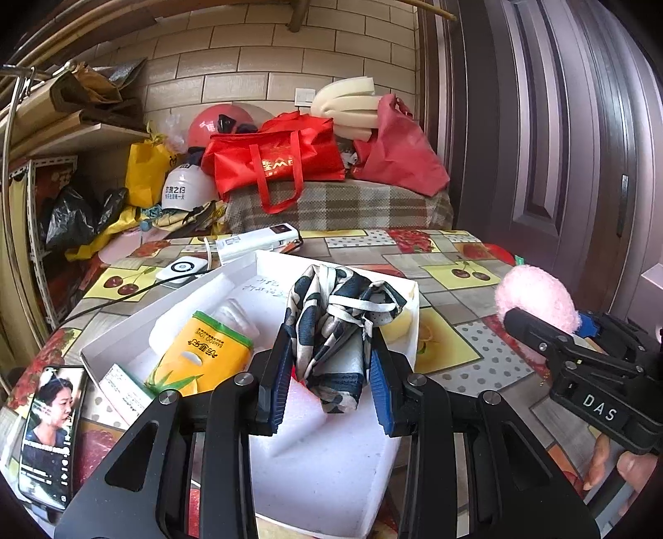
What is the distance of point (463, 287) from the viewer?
1.300ft

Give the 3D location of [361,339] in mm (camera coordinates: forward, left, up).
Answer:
(103, -14, -28)

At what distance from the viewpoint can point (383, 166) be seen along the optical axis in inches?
28.67

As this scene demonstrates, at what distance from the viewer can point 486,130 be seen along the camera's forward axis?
702 millimetres

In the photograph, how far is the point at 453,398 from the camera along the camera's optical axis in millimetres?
69

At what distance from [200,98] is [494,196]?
1244 millimetres

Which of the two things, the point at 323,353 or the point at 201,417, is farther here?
the point at 323,353

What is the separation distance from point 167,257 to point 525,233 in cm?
104.0

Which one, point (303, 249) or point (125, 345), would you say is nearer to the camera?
point (125, 345)

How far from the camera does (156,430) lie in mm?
51

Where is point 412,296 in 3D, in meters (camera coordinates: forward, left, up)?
(0.311, -0.107, -0.032)

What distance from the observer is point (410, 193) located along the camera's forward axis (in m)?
0.734

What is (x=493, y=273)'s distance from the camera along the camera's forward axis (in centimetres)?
45.0

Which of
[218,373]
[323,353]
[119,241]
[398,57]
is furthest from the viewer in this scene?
[398,57]

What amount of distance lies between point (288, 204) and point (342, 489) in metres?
0.644

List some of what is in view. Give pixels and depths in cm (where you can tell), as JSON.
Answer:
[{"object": "white box", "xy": [332, 464], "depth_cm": 13.1}, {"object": "yellow tissue pack", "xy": [203, 357], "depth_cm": 15.2}, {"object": "phone", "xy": [48, 431]}, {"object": "plaid-covered bench", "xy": [340, 207], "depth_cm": 74.2}, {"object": "bunched navy-and-white scarf", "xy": [338, 328], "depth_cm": 9.9}, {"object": "power bank", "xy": [259, 243], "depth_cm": 42.8}]

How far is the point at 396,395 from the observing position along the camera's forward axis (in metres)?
0.071

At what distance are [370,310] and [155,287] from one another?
0.364 meters
